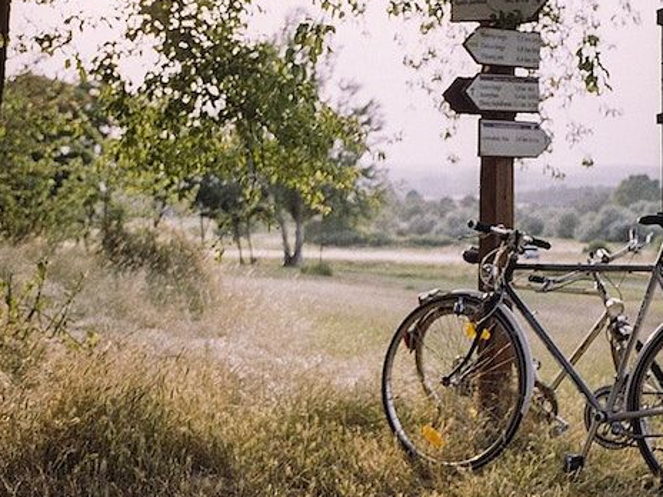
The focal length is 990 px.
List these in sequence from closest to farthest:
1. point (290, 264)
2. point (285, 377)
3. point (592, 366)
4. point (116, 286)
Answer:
point (592, 366) < point (285, 377) < point (116, 286) < point (290, 264)

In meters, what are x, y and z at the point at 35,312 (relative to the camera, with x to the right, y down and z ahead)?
(-2.02, 0.44, 7.00)

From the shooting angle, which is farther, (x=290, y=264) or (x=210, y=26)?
(x=290, y=264)

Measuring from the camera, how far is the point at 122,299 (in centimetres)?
1066

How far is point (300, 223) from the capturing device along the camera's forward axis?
19.4m

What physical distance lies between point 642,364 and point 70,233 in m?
10.3

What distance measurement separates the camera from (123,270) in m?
12.3

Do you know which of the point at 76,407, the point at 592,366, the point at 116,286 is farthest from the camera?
the point at 116,286

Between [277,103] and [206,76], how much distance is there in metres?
0.51

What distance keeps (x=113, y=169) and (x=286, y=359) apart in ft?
18.2

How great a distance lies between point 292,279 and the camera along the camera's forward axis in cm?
1229

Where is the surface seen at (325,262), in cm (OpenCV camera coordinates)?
(-10, 22, 1624)

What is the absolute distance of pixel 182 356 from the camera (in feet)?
21.3

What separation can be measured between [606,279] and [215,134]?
3.26 meters

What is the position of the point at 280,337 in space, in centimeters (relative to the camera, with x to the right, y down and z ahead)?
(-49, 87, 967)

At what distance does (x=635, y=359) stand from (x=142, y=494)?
7.96 feet

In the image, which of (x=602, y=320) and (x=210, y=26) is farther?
(x=210, y=26)

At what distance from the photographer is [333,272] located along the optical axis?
50.6 ft

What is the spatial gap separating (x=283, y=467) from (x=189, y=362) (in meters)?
1.94

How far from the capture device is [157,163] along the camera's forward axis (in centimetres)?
724

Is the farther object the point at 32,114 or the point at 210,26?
the point at 32,114

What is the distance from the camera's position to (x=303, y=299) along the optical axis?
1147 centimetres

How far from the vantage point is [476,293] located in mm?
5026
